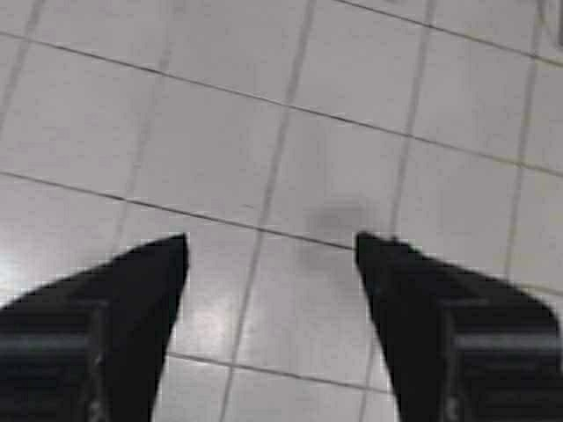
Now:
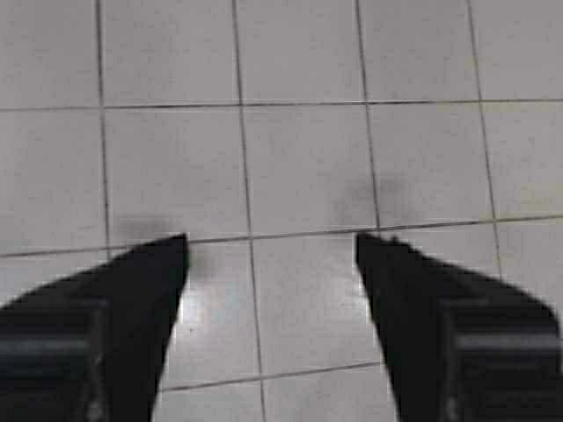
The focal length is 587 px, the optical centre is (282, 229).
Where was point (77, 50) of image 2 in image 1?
[284, 42]
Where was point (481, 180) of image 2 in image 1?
out of view
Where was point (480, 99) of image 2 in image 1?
out of view
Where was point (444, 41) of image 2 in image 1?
out of view
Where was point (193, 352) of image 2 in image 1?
[320, 339]
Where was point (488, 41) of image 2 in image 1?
out of view
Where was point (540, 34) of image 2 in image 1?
out of view
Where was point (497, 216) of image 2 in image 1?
out of view
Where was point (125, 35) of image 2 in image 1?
[327, 39]
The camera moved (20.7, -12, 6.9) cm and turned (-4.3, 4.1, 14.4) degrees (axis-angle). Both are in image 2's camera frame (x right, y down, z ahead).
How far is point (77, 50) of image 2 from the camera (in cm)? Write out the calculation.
Match in image 1: (284, 42)
Lens distortion: small
With the camera's turn undone = (284, 42) rotated by (4.3, -4.1, -14.4) degrees = (188, 2)
Disparity in x = 188 - 77 = 111 px
Pixels from centre = 188 - 282 = -94 px
Depth = (focal length * move right - pixels from centre * move ahead) / disparity = (587 * 20.7 - (-94) * 6.9) / 111 = (12150.9 - (-648.6)) / 111 = 12799.5 / 111 = 115.3 cm
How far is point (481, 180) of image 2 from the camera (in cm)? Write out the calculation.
Match in image 1: out of view, so can't triangulate
Depth ~ 130.8 cm
